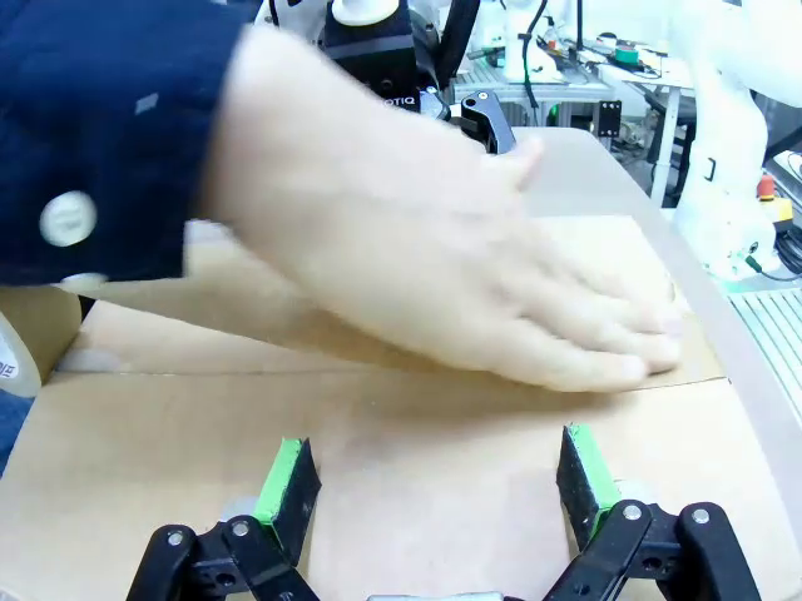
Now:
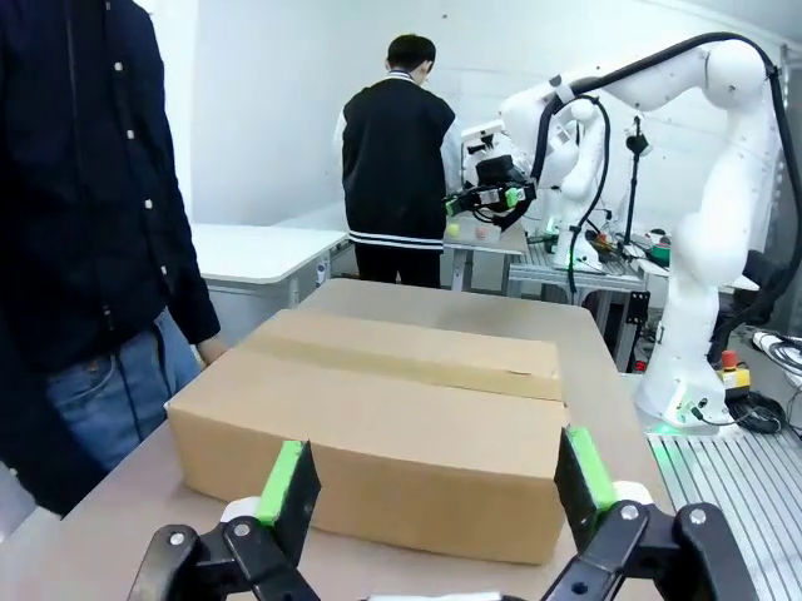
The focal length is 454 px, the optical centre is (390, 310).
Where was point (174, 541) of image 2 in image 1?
on the gripper
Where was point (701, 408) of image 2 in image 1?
[753, 255]
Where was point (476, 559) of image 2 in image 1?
out of view
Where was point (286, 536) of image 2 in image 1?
on the gripper
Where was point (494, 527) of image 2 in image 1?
hidden
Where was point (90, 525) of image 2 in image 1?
out of view
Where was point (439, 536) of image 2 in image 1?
out of view
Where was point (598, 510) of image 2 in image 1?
on the gripper
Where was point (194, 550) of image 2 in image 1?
on the gripper
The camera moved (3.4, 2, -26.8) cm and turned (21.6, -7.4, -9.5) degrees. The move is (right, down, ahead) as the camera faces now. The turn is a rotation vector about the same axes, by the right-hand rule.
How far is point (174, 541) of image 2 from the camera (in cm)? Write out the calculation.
Same point in image 1: it moves with the camera, so can't triangulate
Depth by eye ≈ 8.6 cm
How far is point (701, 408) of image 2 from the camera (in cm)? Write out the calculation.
Same point in image 1: (753, 255)
Lens distortion: too large to triangulate
Depth by eye ≈ 72.7 cm
